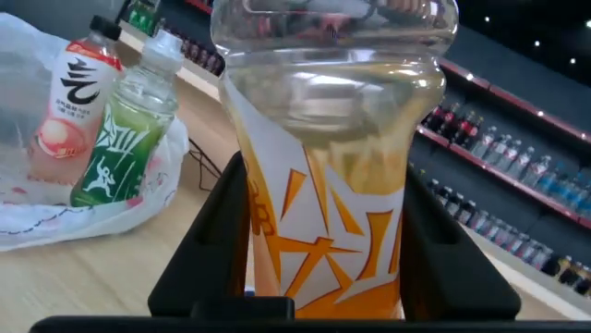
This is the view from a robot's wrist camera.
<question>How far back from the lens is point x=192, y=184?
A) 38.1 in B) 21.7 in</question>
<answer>B</answer>
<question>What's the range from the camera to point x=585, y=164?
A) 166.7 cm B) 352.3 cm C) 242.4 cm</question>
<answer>A</answer>
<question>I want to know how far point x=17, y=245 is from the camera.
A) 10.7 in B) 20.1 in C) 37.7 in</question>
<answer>A</answer>
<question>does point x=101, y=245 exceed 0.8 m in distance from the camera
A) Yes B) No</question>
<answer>B</answer>
